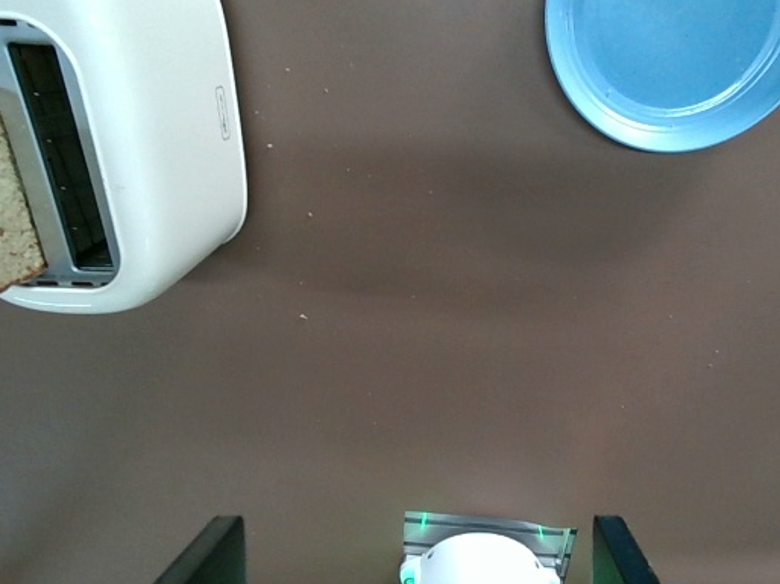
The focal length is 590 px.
**Getting the blue plate @ 685,34 to the brown wholegrain bread slice means moving it which way on screen, right or left? Return JSON.**
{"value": "left"}

**in the frame, does the blue plate @ 685,34 sit left or right of the toaster? Return JSON.**
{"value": "right"}

**To get the blue plate @ 685,34 onto the brown wholegrain bread slice, is the required image direction down or up? Return JSON.**
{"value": "down"}

**Should the toaster go down or up in the frame in order to reach the brown wholegrain bread slice? Return JSON.**
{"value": "down"}

